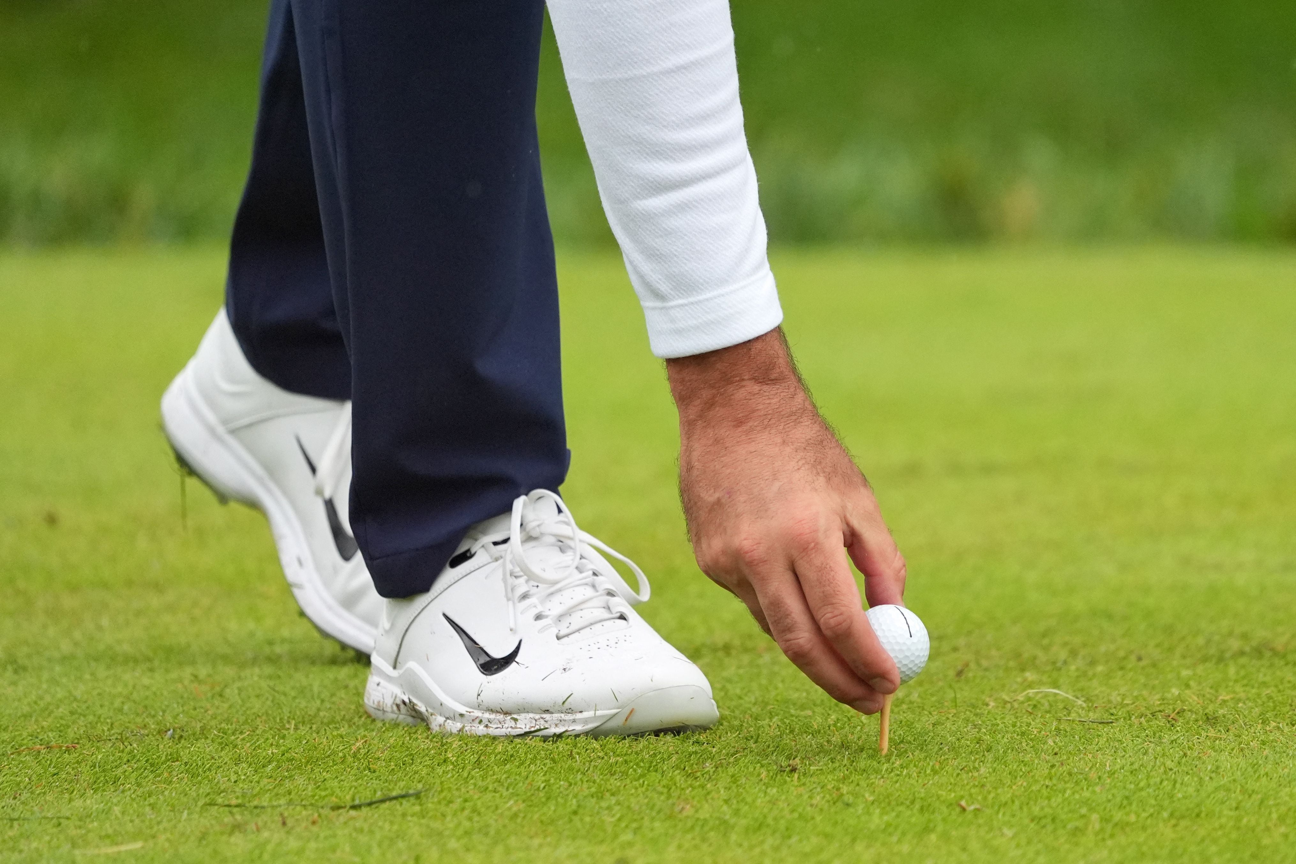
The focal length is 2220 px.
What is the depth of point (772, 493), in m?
1.172
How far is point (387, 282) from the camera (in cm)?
134.3
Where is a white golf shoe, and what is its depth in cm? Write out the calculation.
Position in the image: (533, 640)
Opposite edges: (382, 625), (701, 671)
Span in pixels = √((701 - 382)² + (671 - 625)²) = 322 px
True span ≈ 20.3 cm
Distance = focal length × true span / span in pixels = 2220 × 20.3 / 322 = 140.0 cm
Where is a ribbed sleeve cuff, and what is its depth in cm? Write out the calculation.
Position in the image: (714, 319)
Opposite edges: (648, 337), (778, 299)
Span in pixels = √((778 - 648)² + (337 - 299)²) = 135 px
True span ≈ 7.2 cm
Distance = focal length × true span / span in pixels = 2220 × 7.2 / 135 = 118.4 cm
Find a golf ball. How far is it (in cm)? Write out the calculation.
Position in the image: (901, 639)
Opposite edges: (883, 606), (920, 671)
Span in pixels = √((920 - 883)² + (671 - 606)²) = 75 px
True span ≈ 4.2 cm
Distance = focal length × true span / span in pixels = 2220 × 4.2 / 75 = 124.3 cm
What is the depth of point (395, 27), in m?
1.300
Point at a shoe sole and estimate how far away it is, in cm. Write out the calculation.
Position in the image: (546, 725)
Opposite edges: (364, 705), (717, 718)
Span in pixels = √((717 - 364)² + (718 - 705)²) = 353 px
True span ≈ 21.3 cm
Distance = focal length × true span / span in pixels = 2220 × 21.3 / 353 = 134.0 cm
